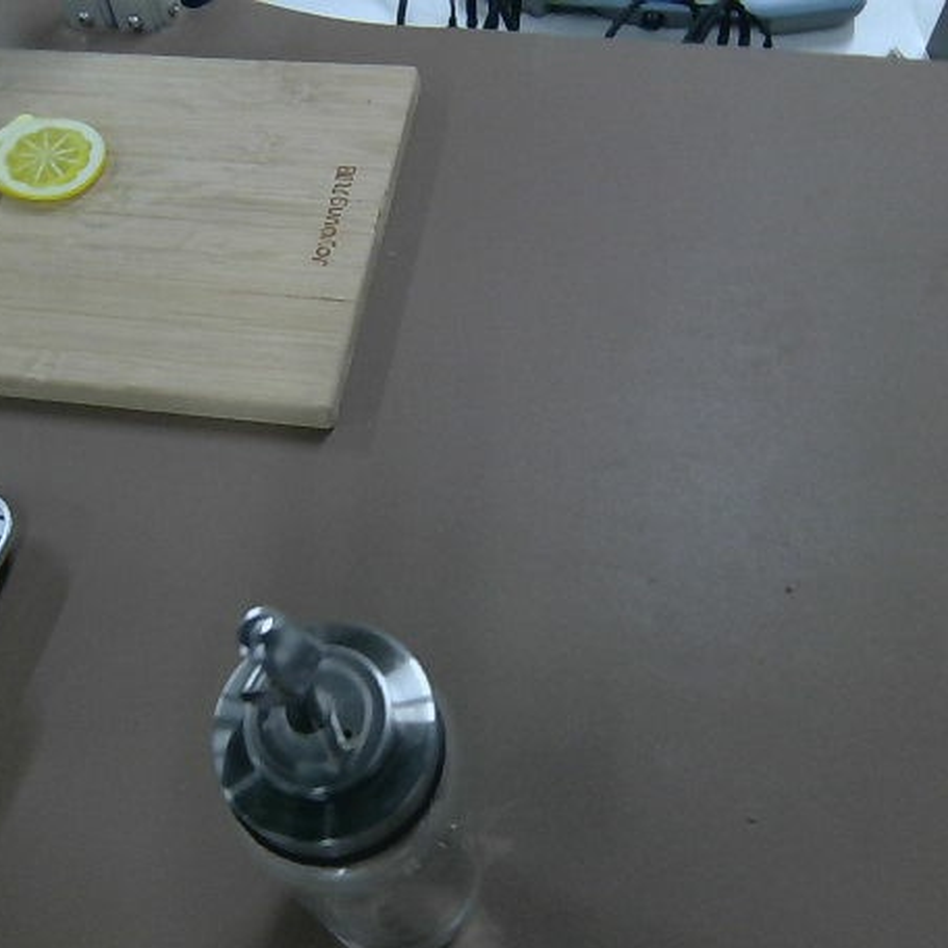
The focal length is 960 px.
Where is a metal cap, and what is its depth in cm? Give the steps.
Position in the image: (356, 753)
Edges: (304, 861), (351, 627)
Size in the image = sqrt((351 - 304)^2 + (861 - 627)^2) = 239 px
Physical size: about 5.7 cm
Distance from the camera = focal length * physical size / size in the image = 960 * 5.7 / 239 = 22.9 cm
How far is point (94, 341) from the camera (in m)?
0.47
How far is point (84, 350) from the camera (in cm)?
46.3
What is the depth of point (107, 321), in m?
0.47
